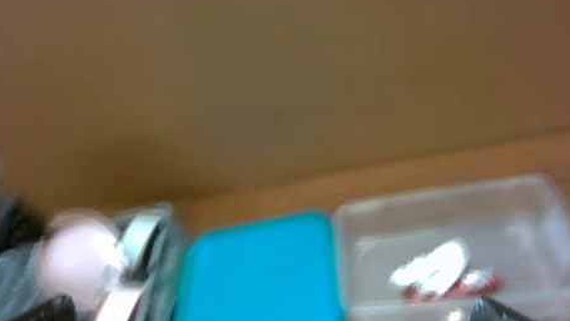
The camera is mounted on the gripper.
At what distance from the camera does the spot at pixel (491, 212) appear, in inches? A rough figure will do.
Around 26 in.

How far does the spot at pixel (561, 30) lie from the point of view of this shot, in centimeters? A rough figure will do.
Around 64 cm.

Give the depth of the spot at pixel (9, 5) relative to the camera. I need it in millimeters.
Around 640 mm.

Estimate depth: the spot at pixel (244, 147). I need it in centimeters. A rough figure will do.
Around 85 cm.

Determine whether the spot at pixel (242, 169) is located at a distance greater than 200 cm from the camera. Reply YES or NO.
NO.

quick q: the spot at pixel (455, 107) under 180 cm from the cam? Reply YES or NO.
YES.

